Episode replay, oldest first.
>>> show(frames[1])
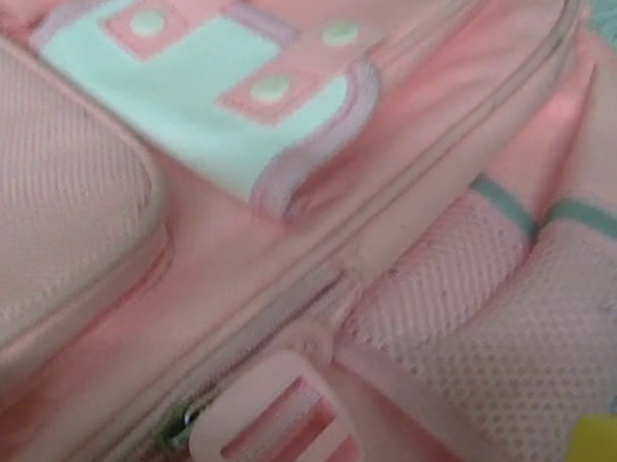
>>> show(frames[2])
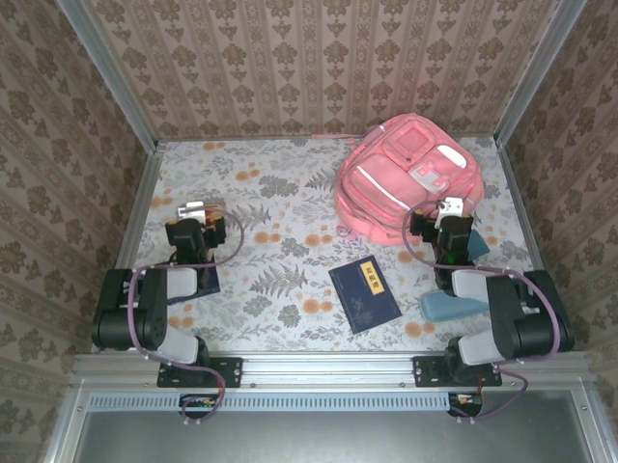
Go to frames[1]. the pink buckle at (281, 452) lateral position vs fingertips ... right 10mm
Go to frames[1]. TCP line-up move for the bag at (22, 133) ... left 62mm, then up 6mm
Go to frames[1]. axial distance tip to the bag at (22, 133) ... 118mm
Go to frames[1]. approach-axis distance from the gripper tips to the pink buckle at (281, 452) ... 35mm
